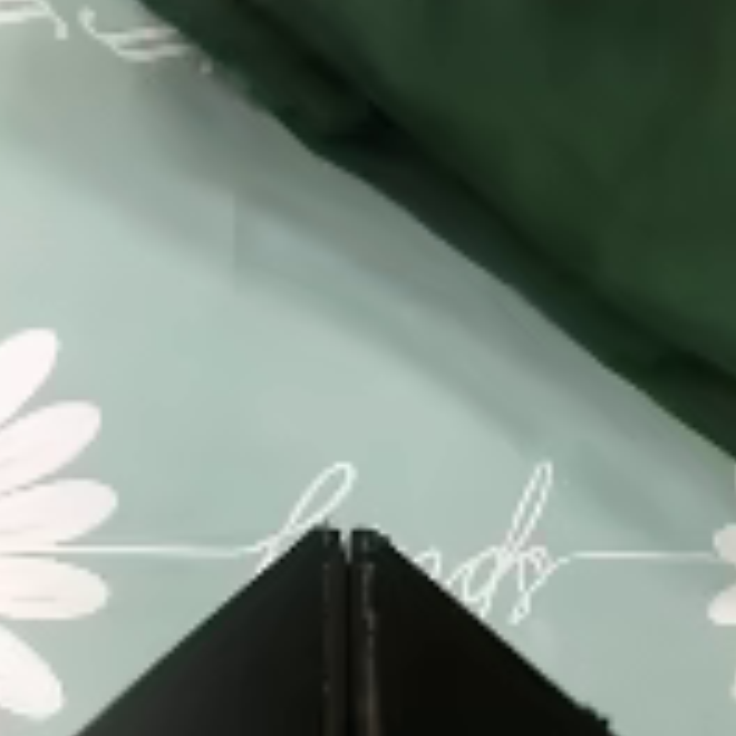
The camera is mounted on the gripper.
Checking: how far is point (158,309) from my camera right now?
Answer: 30.4 cm
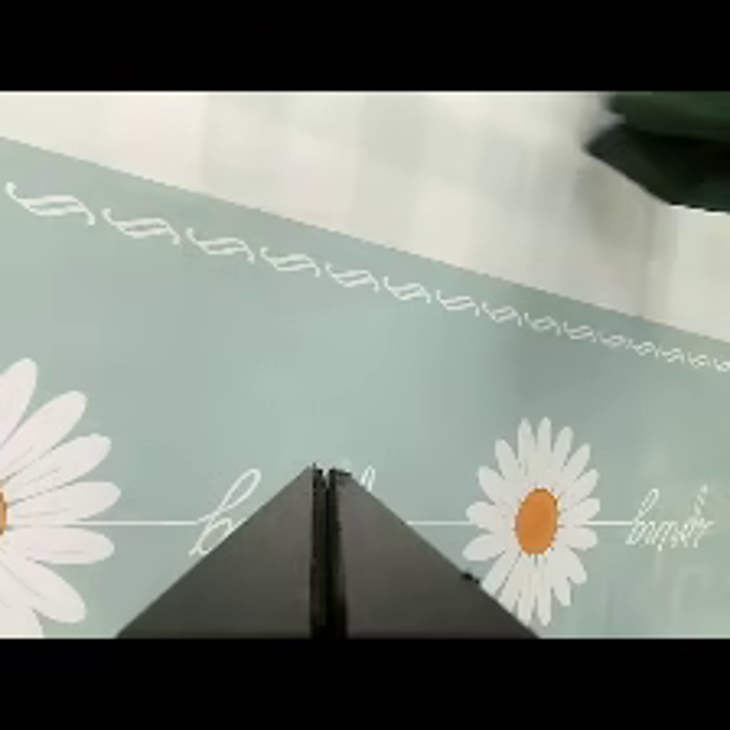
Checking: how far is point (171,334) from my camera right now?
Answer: 31.3 cm
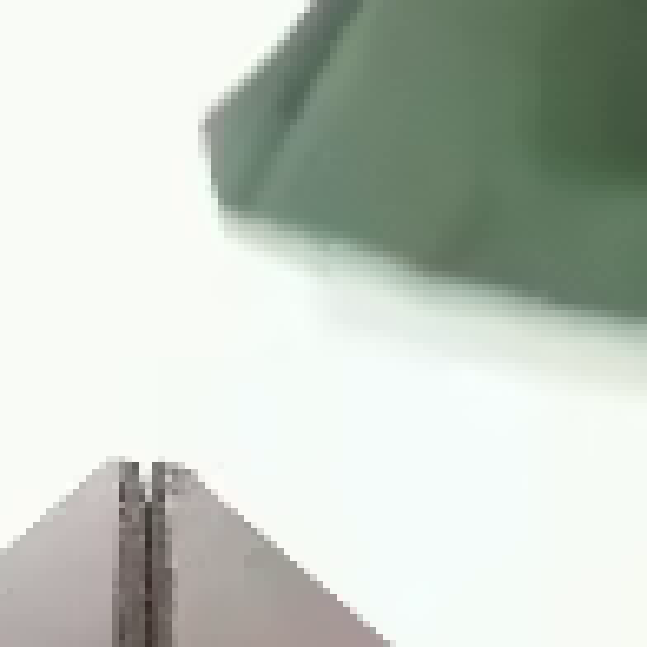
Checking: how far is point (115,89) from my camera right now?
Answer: 38.2 cm
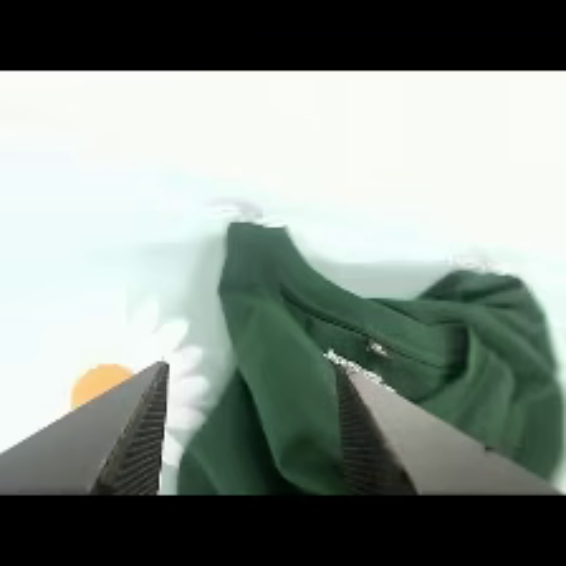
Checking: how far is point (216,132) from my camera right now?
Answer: 35.3 cm
